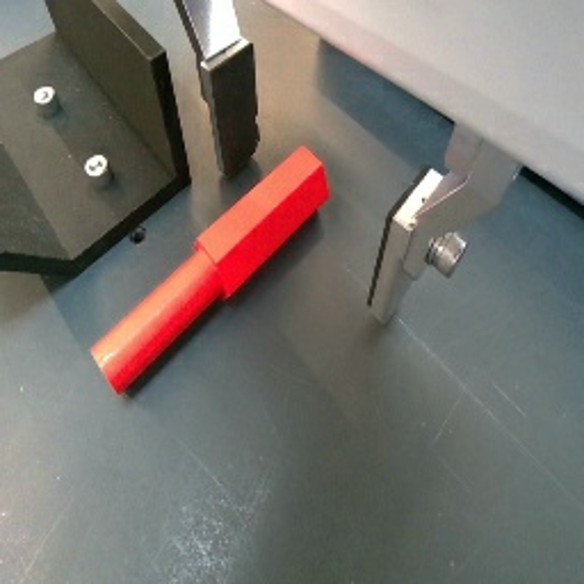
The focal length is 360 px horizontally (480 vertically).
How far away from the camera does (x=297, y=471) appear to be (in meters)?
0.12

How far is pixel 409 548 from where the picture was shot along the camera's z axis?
107 mm

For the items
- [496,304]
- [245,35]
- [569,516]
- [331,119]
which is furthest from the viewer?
[245,35]

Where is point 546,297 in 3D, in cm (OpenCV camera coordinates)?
(10.7, 0.2, 14.4)

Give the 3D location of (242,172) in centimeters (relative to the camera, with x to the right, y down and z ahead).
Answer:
(-2.0, -4.2, 16.9)

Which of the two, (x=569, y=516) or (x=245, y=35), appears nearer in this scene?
(x=569, y=516)

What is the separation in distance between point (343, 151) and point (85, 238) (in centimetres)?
12.0

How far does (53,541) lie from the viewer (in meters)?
0.11

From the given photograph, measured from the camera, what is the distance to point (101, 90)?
18.0cm

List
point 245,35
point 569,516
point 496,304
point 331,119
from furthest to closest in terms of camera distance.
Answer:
point 245,35, point 331,119, point 496,304, point 569,516

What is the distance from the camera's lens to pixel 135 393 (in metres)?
0.12

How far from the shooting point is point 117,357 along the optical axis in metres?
0.11

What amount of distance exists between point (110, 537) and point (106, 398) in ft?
0.11

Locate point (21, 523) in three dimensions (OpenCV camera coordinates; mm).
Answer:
(-81, 53, 108)

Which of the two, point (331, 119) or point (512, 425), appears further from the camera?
point (331, 119)

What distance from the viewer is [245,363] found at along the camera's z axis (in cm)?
13.0

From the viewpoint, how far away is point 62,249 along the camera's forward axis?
0.14 m

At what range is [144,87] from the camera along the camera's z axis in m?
0.14

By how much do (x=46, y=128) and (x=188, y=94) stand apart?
0.07 m

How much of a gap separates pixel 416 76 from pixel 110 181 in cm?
13.3

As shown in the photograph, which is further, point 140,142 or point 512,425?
point 140,142

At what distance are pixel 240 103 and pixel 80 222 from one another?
0.261 ft

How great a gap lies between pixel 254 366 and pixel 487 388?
8.5 cm
